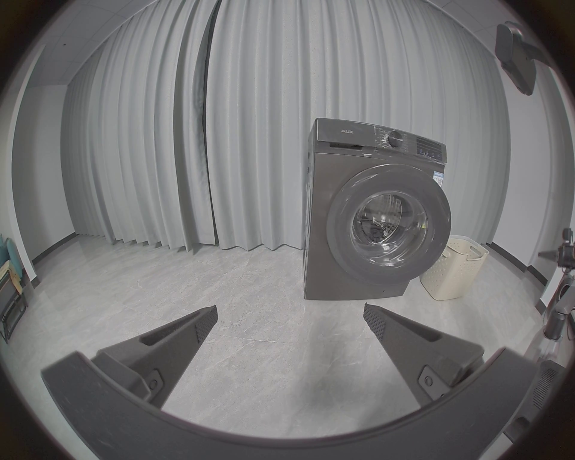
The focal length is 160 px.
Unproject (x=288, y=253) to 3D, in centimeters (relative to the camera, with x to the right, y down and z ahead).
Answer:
(1.4, 19.3, 123.6)

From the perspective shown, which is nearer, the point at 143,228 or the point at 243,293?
the point at 243,293

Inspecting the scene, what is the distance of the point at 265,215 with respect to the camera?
1.174 meters

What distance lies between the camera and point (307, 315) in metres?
0.706

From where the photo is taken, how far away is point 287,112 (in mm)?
889

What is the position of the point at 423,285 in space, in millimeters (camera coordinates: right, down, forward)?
(921, 376, 804)

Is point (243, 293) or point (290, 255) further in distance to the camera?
point (290, 255)

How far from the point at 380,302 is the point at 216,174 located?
1.334m

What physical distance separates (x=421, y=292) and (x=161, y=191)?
1905 mm

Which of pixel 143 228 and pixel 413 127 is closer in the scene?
pixel 413 127

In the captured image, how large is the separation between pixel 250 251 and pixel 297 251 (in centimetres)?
38.3

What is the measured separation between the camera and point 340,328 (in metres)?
0.622

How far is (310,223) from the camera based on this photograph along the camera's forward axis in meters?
0.610

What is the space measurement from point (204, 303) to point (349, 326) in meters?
0.756

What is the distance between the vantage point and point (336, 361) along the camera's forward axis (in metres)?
0.479

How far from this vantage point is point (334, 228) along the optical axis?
0.568 metres

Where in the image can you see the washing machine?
(370, 209)

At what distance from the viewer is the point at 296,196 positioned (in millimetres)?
1096
